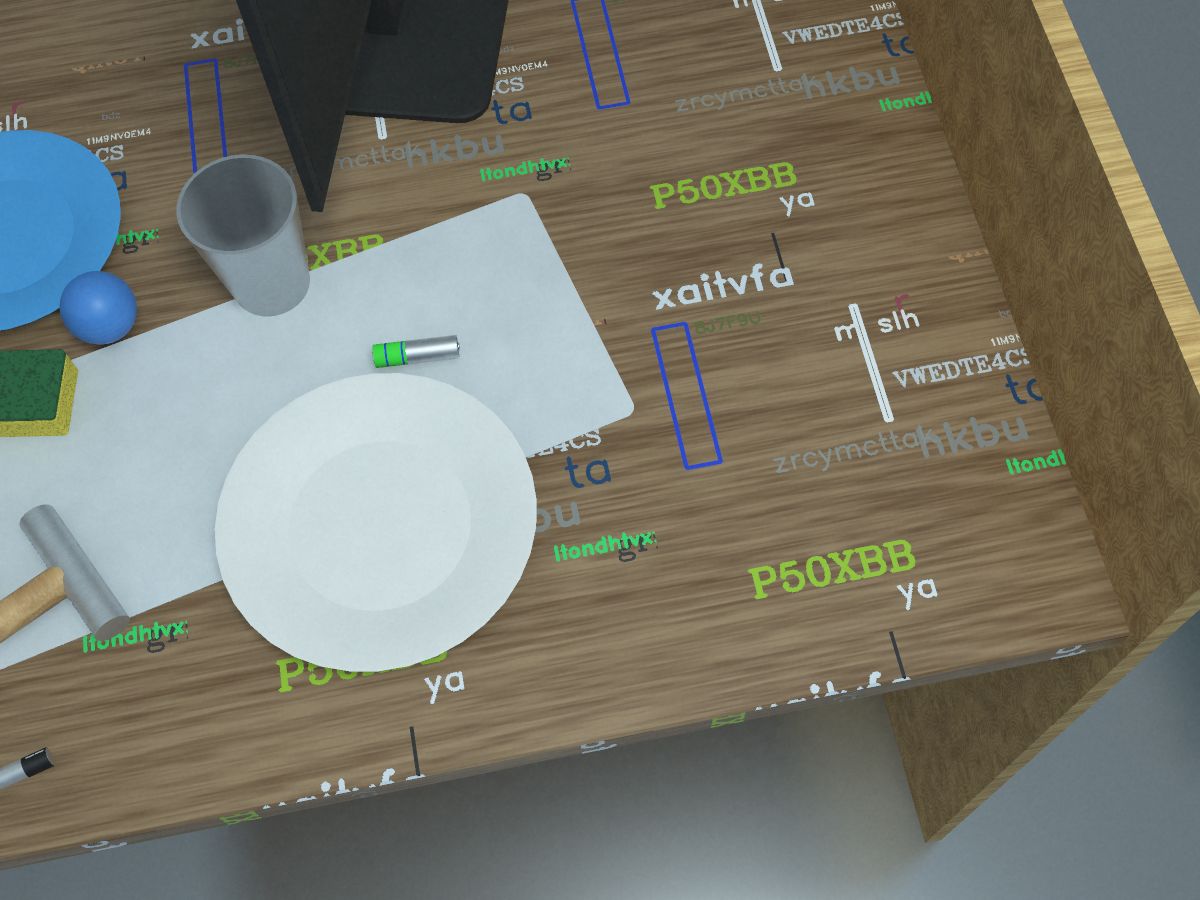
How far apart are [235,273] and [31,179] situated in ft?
0.856

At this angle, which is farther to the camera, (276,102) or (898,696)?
(898,696)

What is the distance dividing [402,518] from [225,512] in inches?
5.04

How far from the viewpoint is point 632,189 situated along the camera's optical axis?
1.169 m

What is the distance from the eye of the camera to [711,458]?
3.490 feet

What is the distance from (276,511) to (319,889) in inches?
32.62

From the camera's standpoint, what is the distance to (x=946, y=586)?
1017 millimetres

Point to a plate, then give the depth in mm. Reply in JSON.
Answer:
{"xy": [375, 522], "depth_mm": 1043}

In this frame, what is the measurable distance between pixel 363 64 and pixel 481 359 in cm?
30.6

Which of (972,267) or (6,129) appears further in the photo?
(6,129)

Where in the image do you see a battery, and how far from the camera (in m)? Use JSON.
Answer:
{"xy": [416, 351], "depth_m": 1.088}

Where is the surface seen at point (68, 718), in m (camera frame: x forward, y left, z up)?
(0.990, 0.372, -0.188)

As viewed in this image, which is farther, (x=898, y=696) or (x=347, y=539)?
(x=898, y=696)

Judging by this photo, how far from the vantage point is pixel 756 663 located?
0.996 metres

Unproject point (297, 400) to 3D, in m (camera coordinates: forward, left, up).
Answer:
(1.069, 0.228, 0.037)

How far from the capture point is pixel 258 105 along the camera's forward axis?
47.82 inches

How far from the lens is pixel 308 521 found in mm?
1045

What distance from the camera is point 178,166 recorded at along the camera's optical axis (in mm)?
1189

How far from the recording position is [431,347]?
108.9 centimetres
